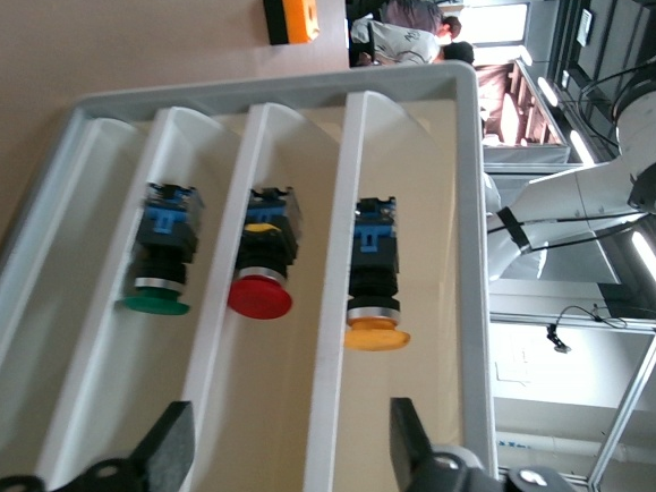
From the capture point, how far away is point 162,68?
1.421 feet

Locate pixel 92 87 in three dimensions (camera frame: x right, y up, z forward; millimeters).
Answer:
(-187, 126, 344)

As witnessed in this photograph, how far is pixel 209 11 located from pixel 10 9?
27.8cm

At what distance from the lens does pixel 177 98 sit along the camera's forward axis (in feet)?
0.991

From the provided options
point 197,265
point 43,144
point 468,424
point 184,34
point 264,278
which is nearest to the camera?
point 468,424

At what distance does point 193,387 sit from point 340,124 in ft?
0.613

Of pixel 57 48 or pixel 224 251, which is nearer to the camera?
pixel 224 251

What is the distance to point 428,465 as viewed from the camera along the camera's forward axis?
110 mm

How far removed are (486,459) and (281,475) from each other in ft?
0.336

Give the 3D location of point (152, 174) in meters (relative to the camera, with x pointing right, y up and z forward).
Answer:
(-0.111, 0.045, 0.275)

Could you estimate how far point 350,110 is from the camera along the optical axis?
262 millimetres

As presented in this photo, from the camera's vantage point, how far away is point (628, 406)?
168.8cm

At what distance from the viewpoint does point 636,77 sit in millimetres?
520

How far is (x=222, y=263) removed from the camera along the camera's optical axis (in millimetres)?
240

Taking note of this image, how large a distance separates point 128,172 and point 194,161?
48 mm

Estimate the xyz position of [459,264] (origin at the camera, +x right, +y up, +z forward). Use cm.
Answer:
(6.2, -0.9, 21.0)

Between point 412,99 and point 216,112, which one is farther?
point 216,112

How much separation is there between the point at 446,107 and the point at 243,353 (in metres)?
0.191

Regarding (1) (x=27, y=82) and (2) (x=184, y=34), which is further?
(2) (x=184, y=34)

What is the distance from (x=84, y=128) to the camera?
1.043 ft

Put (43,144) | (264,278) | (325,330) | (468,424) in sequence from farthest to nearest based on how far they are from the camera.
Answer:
(43,144) > (264,278) > (325,330) > (468,424)

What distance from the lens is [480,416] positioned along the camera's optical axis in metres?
0.177

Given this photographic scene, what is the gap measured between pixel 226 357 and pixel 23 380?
0.129 meters
